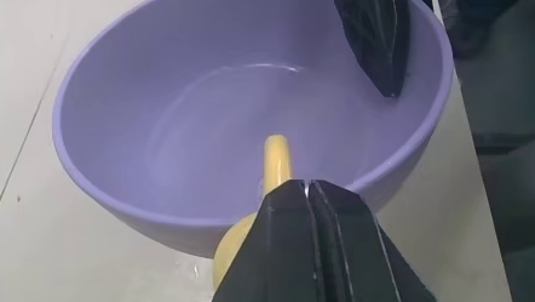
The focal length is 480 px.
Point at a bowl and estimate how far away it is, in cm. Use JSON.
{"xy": [236, 58], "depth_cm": 23.3}
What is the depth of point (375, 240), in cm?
6.9
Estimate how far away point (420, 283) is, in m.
0.064
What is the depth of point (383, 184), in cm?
13.9
